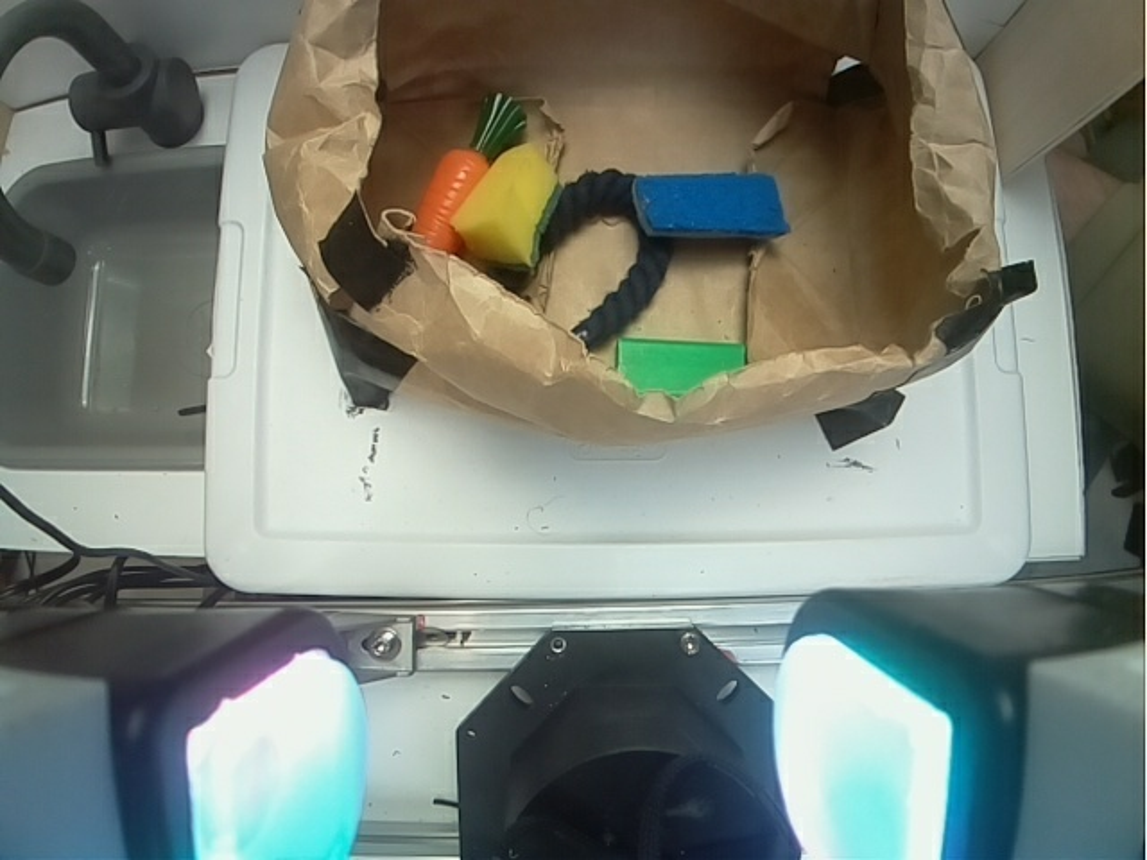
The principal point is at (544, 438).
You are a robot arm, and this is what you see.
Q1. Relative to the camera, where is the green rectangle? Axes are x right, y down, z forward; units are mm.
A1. (62, -34, 281)

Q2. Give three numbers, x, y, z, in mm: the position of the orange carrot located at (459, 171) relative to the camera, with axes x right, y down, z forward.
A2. (-40, -126, 275)

